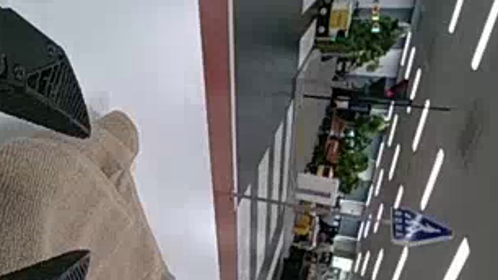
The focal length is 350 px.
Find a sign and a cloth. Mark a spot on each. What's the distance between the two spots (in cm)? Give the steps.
Sign: pixel (415, 230), depth ~ 302.9 cm
Cloth: pixel (30, 199), depth ~ 24.7 cm
Gap in the image plane ~ 187.9 cm
Depth gap = 302.9 - 24.7 = 278.2 cm
Total distance = sqrt(gap in the image plane**2 + depth gap**2) = sqrt(187.9**2 + 278.2**2) = 335.7 cm
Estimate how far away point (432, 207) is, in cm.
622.0
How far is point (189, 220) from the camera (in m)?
0.568
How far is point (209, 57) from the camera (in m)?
2.620
